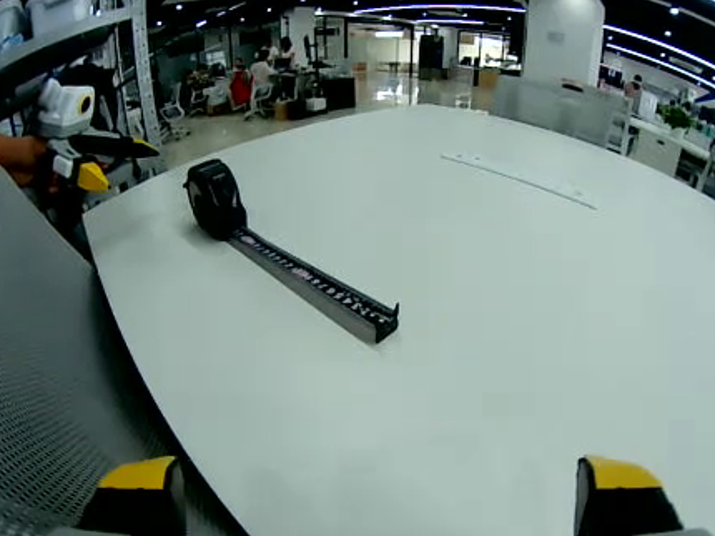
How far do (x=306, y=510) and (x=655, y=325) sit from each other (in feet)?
1.109

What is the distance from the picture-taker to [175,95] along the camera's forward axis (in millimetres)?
4608

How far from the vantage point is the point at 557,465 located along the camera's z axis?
160mm

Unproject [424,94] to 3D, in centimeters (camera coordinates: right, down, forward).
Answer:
(95.7, -261.3, 472.7)

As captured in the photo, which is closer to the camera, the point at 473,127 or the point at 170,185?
the point at 170,185

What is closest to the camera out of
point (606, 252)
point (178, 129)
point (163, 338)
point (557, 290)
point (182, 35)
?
point (163, 338)

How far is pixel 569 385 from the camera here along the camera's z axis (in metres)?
0.207

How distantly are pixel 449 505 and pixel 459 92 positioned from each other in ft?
18.541

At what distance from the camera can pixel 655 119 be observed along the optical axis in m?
2.932

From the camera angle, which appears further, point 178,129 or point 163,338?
point 178,129

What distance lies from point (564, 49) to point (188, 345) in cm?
536.3

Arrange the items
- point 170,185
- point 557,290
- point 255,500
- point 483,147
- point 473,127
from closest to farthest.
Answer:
1. point 255,500
2. point 557,290
3. point 170,185
4. point 483,147
5. point 473,127

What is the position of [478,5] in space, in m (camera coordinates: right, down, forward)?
(1.980, -4.670, 4.631)

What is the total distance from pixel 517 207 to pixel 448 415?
1.120 ft

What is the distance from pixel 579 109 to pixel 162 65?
643.6 centimetres

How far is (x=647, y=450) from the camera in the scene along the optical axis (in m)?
0.151

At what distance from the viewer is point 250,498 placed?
0.158m

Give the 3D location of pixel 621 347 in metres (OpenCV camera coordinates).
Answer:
(0.221, 0.062, 0.230)

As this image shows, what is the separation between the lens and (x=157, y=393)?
0.712 ft

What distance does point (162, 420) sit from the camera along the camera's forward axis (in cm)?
21.1

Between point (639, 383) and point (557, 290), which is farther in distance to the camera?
point (557, 290)

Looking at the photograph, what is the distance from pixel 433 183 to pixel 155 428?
463 millimetres

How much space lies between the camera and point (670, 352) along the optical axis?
21.6cm
